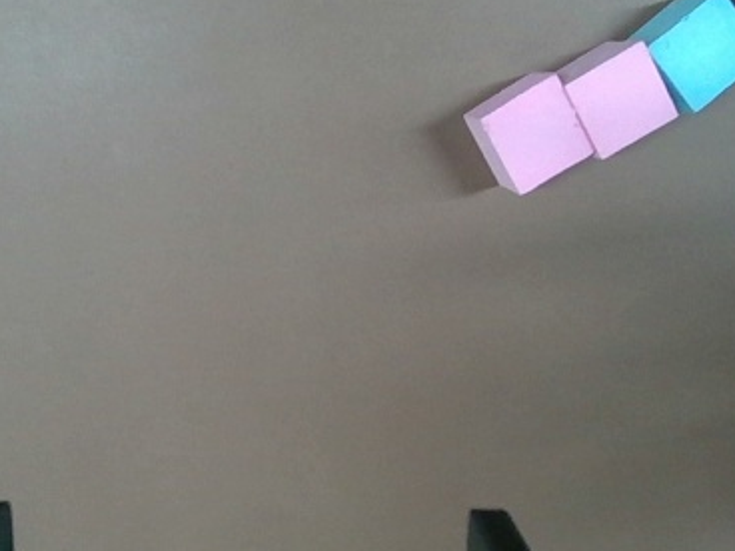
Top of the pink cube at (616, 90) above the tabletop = 6.3 cm
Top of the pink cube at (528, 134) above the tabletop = 6.0 cm
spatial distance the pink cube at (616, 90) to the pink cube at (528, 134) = 6.5 cm
